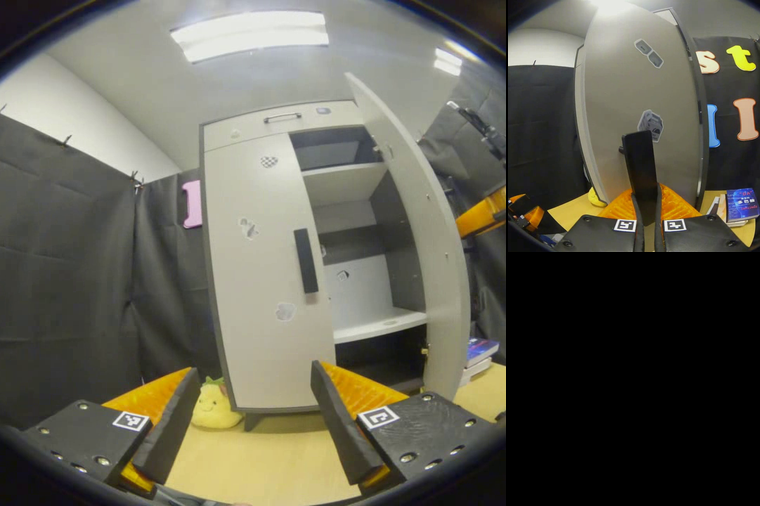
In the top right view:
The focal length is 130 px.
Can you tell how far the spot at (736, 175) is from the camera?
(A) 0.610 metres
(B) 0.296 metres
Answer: A
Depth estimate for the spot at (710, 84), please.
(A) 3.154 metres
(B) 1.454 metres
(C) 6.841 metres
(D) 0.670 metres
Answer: D
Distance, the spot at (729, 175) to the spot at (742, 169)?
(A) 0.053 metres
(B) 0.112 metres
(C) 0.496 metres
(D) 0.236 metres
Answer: B
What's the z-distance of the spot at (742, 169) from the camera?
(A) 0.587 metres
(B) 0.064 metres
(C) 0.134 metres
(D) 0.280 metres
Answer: A
